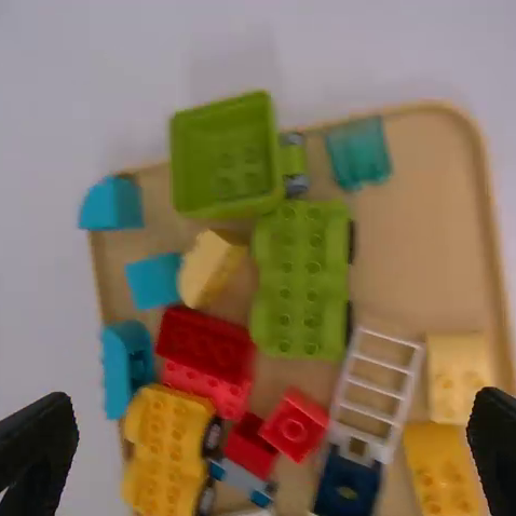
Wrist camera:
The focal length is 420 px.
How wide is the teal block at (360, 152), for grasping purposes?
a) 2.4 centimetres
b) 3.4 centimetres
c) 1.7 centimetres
b
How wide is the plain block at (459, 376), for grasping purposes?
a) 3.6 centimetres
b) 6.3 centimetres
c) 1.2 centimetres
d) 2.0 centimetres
a
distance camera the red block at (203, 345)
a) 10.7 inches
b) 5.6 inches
a
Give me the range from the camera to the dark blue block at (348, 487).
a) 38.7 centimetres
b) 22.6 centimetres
b
